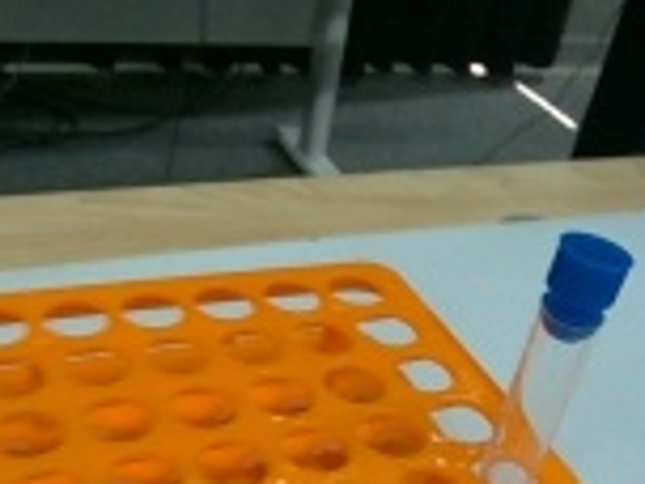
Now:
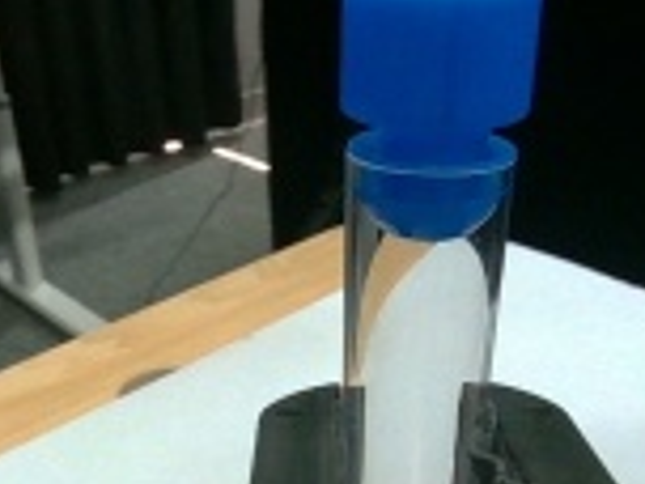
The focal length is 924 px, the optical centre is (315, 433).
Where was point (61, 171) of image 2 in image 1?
[366, 61]
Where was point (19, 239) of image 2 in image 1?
[318, 107]
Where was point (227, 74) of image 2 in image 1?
[555, 14]
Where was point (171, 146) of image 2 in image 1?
[476, 69]
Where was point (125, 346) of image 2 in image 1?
[505, 188]
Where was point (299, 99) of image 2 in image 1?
out of view
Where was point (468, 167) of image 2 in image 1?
moved
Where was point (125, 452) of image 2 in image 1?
[518, 267]
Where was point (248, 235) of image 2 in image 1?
hidden
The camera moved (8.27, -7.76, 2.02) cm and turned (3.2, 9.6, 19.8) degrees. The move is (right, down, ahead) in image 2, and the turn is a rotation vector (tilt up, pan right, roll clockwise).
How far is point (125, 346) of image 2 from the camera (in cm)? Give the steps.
Same point in image 1: (505, 188)
Lens distortion: small
Without the rotation = (505, 188) rotated by (-3.2, -9.6, -19.8) degrees = (267, 222)
Shift in x = 267 - 125 = 142 px
Pixels from centre = 267 - 315 = -48 px
Depth = (focal length * move right - pixels from centre * move ahead) / shift = (924 * 8.27 - (-48) * 2.02) / 142 = (7641.48 - (-96.96)) / 142 = 7738.44 / 142 = 54.5 cm
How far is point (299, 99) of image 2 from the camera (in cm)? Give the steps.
Same point in image 1: out of view, so can't triangulate
Depth by eye ~ 150.5 cm
